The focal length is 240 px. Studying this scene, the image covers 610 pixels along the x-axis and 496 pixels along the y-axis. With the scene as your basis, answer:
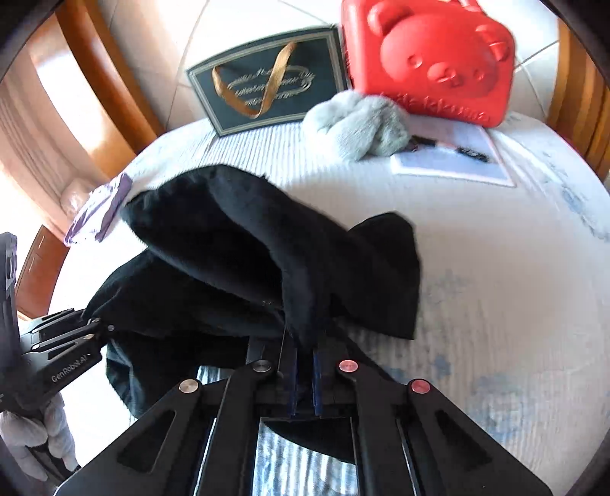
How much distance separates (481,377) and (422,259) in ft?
0.416

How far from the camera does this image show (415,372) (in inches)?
6.23

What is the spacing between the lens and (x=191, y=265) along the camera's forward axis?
11.4 centimetres

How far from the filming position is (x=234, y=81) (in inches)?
11.86

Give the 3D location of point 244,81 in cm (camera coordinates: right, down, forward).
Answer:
(-9.7, -29.5, 30.1)

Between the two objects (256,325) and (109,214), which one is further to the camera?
(109,214)

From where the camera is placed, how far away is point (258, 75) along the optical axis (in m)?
0.293

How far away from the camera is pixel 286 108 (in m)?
0.351

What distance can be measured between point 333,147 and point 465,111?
24.8 cm

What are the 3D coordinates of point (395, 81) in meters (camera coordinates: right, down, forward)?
(0.138, -0.264, 0.257)

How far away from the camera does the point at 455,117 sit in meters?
0.281

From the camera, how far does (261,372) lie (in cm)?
7.5

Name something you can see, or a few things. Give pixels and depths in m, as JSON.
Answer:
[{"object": "pen", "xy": [472, 154], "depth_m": 0.245}]

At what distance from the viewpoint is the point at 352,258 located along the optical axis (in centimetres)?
15.2

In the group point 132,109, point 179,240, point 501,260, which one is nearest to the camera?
point 179,240

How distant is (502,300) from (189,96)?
95.6 cm

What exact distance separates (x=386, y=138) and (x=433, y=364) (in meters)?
0.264

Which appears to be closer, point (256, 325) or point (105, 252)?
point (256, 325)
